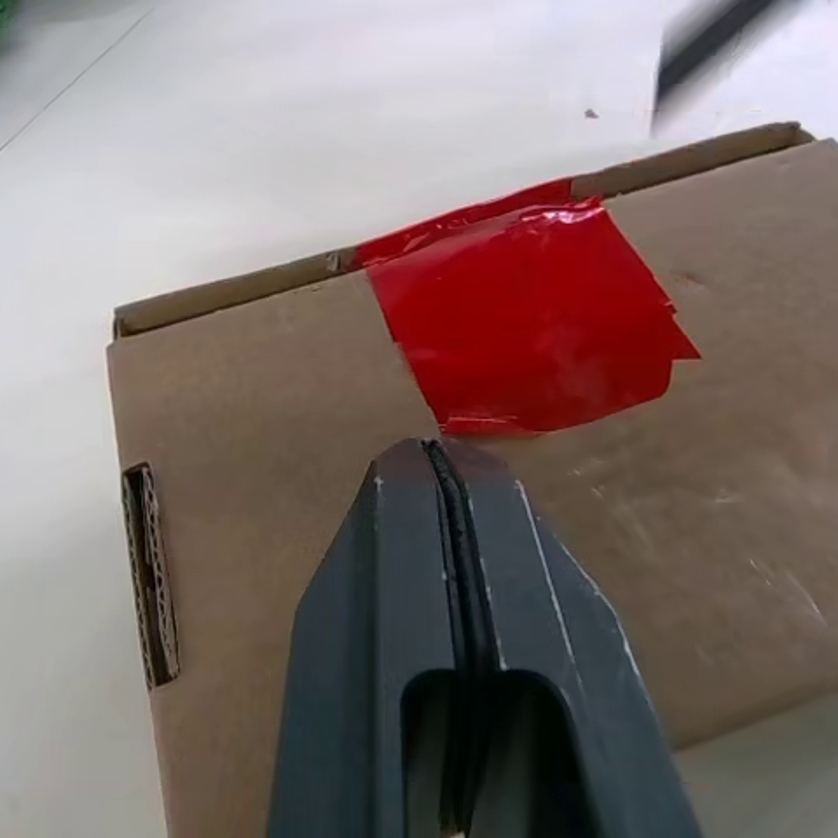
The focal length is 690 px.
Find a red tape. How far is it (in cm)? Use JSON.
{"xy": [529, 318], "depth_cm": 12.2}
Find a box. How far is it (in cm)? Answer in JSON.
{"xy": [751, 514], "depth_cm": 9.8}
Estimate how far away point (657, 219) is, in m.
0.132
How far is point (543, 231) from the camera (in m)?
0.132
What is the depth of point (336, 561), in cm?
6.9
